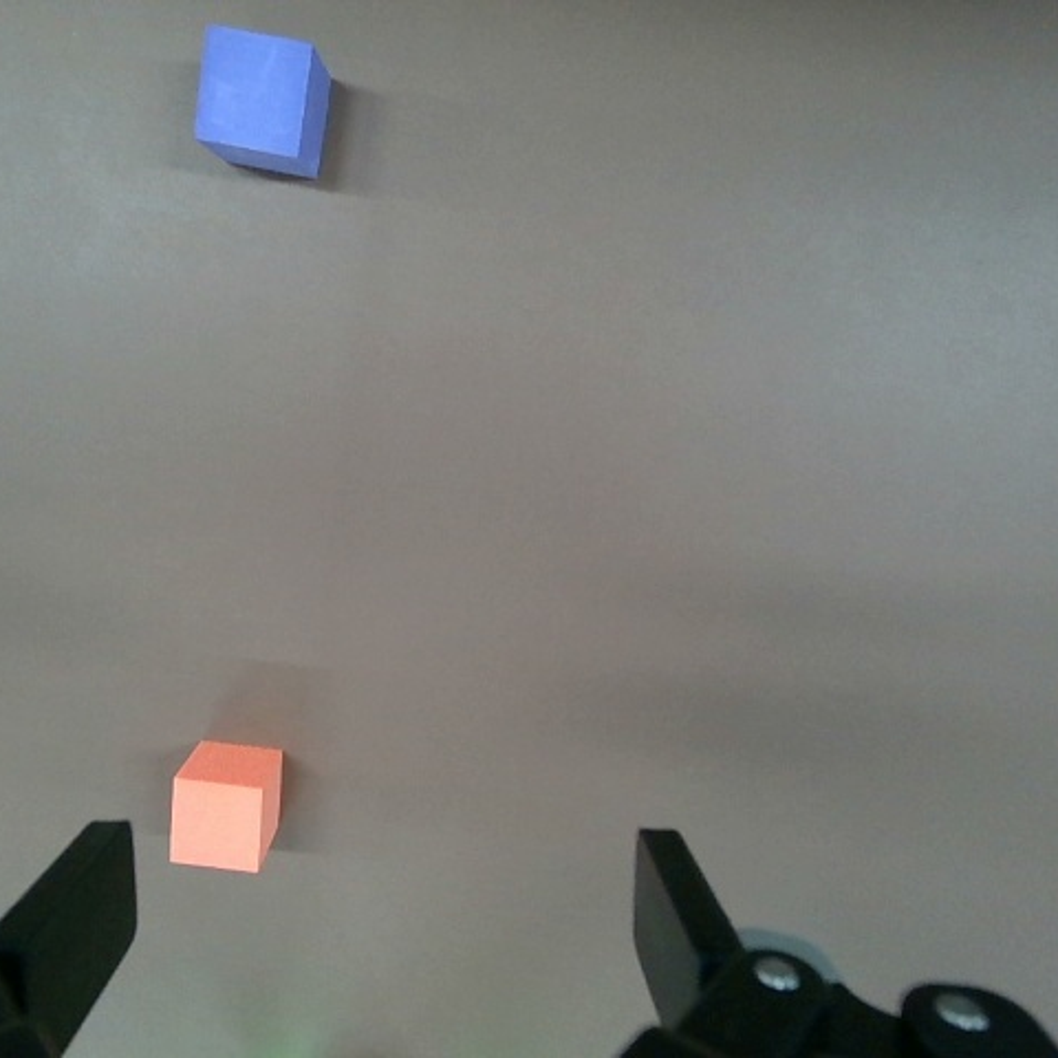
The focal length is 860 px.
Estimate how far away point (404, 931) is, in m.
0.645
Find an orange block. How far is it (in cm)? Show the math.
Position in the image: (225, 816)
Opposite edges: (218, 868), (233, 743)
Apparent size = √((233 − 218)² + (868 − 743)²) = 126 px
Real size ≈ 8.3 cm
Depth = focal length × real size / apparent size = 860 × 8.3 / 126 = 56.7 cm
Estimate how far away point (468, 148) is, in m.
0.527
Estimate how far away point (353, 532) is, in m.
0.580
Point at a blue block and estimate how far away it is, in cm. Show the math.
Position in the image: (263, 87)
Opposite edges: (199, 92), (328, 111)
Apparent size = √((328 − 199)² + (111 − 92)²) = 130 px
Real size ≈ 7.4 cm
Depth = focal length × real size / apparent size = 860 × 7.4 / 130 = 49.0 cm
